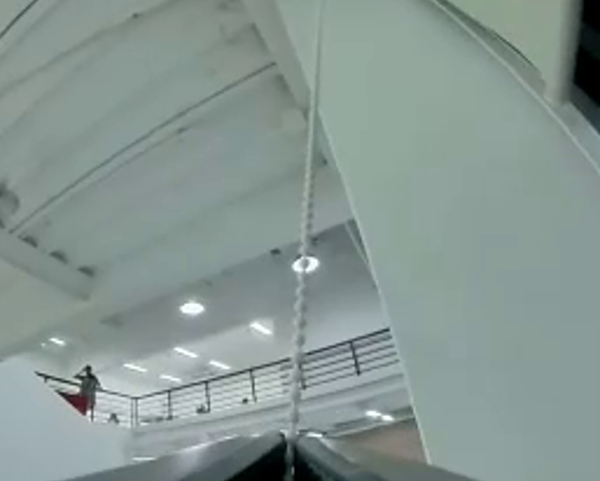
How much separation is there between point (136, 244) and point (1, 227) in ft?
2.65

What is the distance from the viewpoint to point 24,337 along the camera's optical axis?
2260mm

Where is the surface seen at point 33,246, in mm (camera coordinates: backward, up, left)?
(-1835, -10, 1612)

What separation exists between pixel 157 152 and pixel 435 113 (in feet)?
4.87

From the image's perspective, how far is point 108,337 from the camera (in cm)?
494.8

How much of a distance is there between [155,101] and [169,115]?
8.8cm

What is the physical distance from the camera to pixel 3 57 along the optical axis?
1015 mm

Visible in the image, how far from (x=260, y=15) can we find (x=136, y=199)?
1.15 m

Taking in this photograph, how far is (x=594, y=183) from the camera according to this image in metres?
0.22

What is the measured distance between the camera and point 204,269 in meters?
1.91

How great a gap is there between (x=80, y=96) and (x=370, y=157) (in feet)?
4.62

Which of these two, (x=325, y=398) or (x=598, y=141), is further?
(x=325, y=398)

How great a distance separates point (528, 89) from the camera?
0.29 metres

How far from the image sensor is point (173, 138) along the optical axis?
150.8cm

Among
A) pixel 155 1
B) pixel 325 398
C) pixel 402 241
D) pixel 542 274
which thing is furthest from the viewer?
pixel 325 398

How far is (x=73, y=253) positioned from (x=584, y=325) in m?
2.42

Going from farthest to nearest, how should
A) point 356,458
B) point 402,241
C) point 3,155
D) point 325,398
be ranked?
point 325,398 > point 3,155 > point 402,241 > point 356,458

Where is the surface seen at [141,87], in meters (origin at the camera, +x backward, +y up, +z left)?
(-1.282, 0.615, 0.625)

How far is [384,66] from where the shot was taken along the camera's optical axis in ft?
1.30

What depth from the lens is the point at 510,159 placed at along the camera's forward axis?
26.5 centimetres

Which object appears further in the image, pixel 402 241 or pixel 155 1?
pixel 155 1

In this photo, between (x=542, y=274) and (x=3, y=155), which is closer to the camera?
(x=542, y=274)

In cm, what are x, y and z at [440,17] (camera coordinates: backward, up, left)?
(-39.8, 28.8, -17.7)
